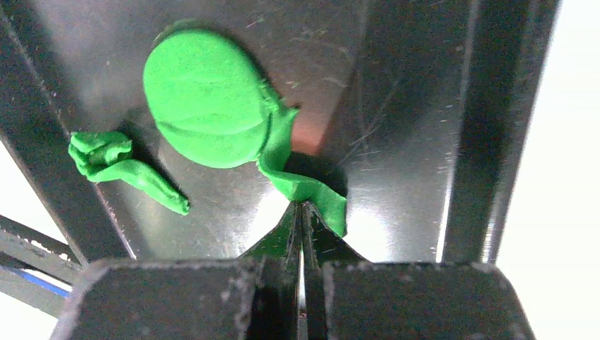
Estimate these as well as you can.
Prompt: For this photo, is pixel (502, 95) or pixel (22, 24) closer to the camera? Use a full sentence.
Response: Measured from the camera, the closer of pixel (502, 95) and pixel (22, 24) is pixel (502, 95).

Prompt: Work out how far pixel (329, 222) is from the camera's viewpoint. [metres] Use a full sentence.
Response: The camera sees pixel (329, 222) at a depth of 0.153 metres.

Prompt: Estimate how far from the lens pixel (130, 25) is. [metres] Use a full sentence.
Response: Pixel (130, 25) has a depth from the camera of 0.135 metres.

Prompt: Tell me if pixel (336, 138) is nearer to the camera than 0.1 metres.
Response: No.

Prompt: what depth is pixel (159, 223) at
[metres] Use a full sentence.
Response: Pixel (159, 223) sits 0.201 metres from the camera.

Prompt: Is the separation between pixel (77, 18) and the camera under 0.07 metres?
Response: No.

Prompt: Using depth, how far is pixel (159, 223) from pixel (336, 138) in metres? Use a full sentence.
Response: Measured in 3D, the distance from pixel (159, 223) to pixel (336, 138) is 0.137 metres.

